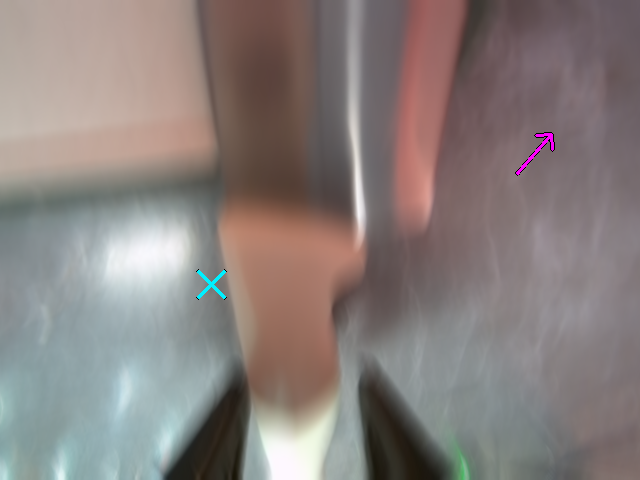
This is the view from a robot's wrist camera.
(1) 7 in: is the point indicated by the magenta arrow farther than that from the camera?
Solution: No.
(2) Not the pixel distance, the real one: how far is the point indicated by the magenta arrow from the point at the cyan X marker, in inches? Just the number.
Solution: 4.0
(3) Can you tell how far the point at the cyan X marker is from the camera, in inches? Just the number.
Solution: 3.1
